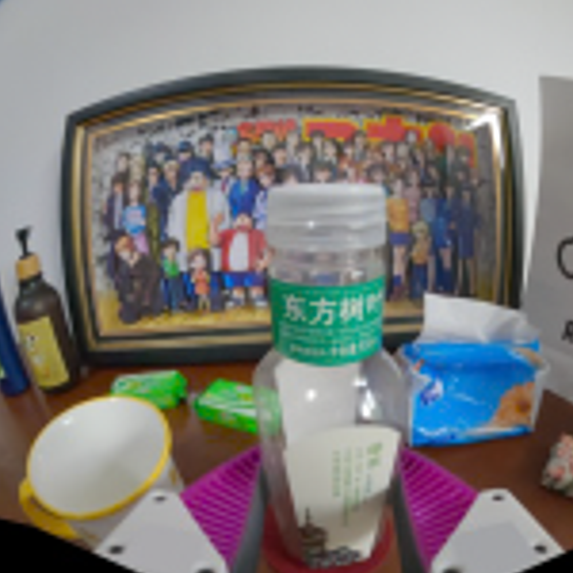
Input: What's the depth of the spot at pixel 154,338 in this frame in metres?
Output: Close to 0.384 metres.
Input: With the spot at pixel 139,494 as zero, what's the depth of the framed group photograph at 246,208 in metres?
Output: Looks like 0.248 metres.
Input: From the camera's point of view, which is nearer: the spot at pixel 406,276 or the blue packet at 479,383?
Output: The blue packet at 479,383 sits closer.
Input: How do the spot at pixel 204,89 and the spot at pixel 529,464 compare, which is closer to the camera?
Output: the spot at pixel 529,464
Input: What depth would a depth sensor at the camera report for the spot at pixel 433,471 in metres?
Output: Depth: 0.102 metres.
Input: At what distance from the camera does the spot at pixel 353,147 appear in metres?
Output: Estimated at 0.360 metres.
